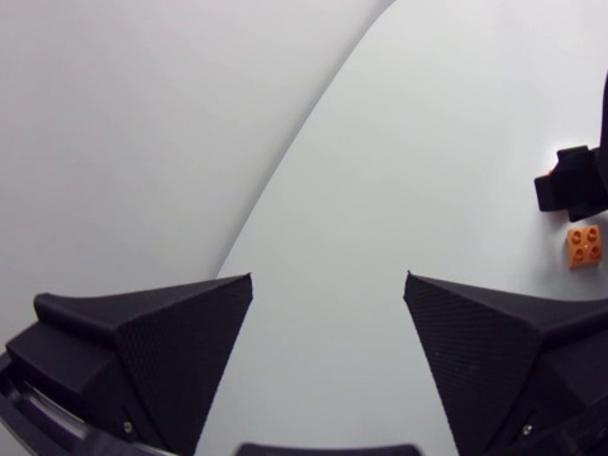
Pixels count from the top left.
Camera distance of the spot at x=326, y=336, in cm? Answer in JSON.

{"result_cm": 32.3}

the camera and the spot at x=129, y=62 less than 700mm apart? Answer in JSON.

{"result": true}

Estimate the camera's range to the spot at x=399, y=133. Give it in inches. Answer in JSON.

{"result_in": 14.3}

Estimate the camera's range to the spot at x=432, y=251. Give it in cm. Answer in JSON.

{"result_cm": 27.4}

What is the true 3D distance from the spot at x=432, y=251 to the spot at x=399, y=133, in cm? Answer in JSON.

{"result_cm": 17.8}

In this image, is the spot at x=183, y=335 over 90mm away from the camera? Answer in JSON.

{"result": false}

